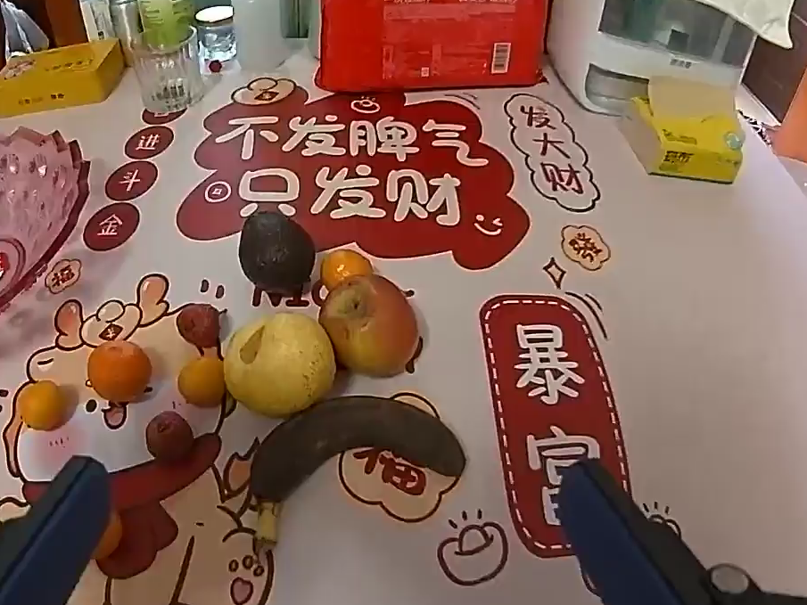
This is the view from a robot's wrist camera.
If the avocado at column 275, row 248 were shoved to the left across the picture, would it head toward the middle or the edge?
the edge

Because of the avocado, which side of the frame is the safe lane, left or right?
right

